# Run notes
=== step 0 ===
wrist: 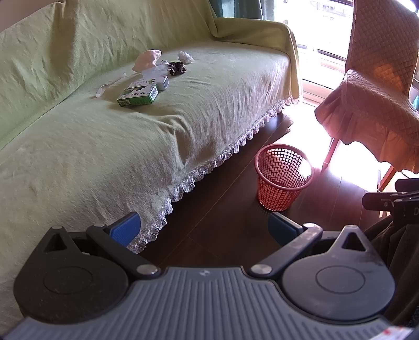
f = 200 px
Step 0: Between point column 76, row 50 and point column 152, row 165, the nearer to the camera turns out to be point column 152, row 165.
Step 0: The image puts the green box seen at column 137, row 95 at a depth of 47.2 cm.
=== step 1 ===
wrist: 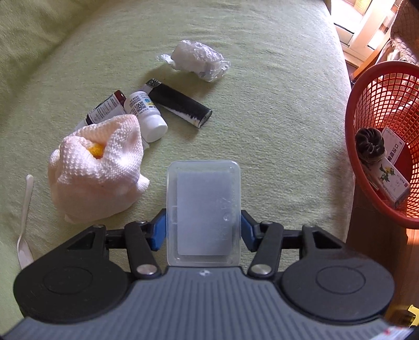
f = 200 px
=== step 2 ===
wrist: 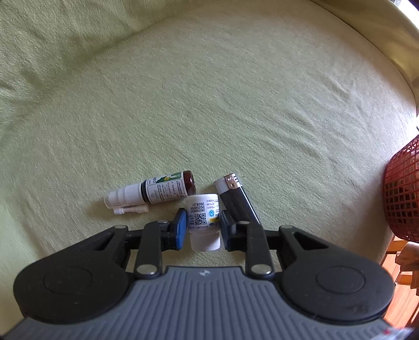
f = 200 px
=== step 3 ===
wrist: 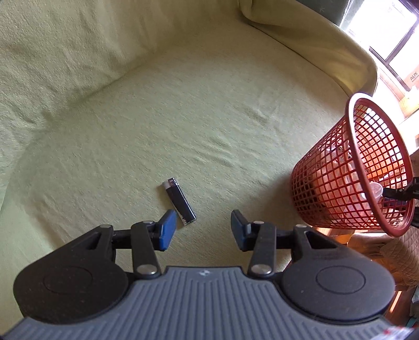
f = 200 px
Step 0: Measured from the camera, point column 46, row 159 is 34.9 cm away.
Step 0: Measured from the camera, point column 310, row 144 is 102.9 cm away.
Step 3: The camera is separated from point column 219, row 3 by 41.9 cm.
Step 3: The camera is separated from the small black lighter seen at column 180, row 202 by 32.5 cm.
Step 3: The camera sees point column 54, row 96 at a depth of 27.2 cm.
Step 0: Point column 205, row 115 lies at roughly 52.9 cm from the camera.
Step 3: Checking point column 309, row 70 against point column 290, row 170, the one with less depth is point column 290, row 170.
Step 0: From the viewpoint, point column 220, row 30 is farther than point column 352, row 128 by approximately 41.6 cm.
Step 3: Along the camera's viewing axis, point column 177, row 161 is 35.7 cm out.
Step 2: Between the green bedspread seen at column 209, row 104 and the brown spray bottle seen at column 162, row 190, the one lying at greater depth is the green bedspread.
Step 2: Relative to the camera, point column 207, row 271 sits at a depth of 6.3 cm.
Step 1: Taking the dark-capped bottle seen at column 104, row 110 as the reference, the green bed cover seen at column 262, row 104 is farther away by 3.2 cm.
